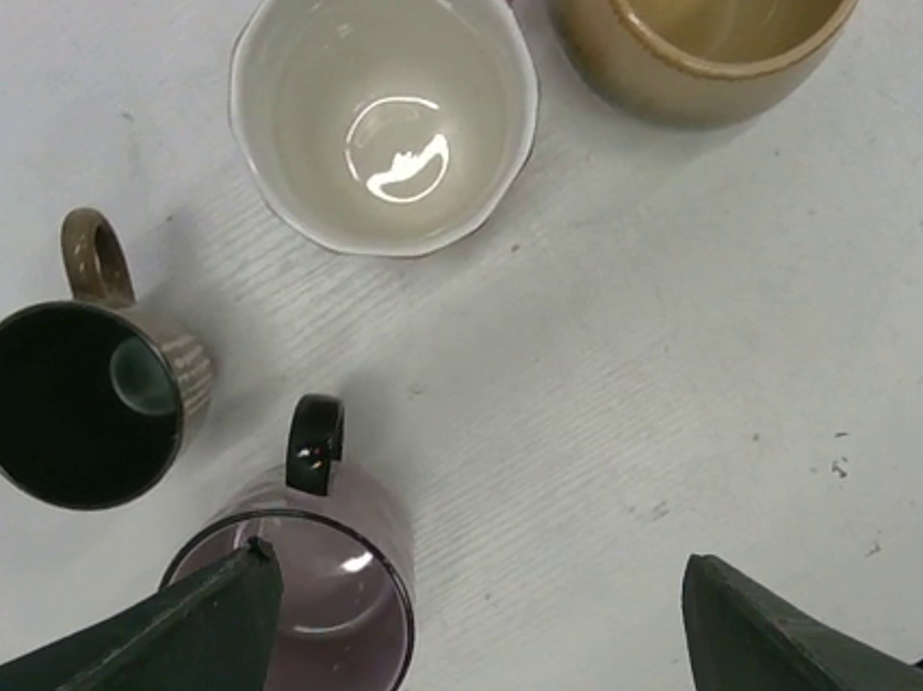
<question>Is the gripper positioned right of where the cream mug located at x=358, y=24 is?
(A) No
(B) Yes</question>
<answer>B</answer>
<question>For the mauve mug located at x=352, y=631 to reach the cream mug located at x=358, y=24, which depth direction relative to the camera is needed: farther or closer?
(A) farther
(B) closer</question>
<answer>B</answer>
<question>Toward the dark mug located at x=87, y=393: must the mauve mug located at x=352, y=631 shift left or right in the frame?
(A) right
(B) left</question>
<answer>B</answer>
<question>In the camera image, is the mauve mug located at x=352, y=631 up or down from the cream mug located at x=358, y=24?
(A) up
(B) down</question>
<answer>B</answer>
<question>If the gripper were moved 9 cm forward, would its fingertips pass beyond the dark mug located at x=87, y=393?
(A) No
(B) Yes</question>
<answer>A</answer>
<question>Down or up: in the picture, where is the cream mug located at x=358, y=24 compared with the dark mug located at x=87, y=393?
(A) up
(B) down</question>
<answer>A</answer>
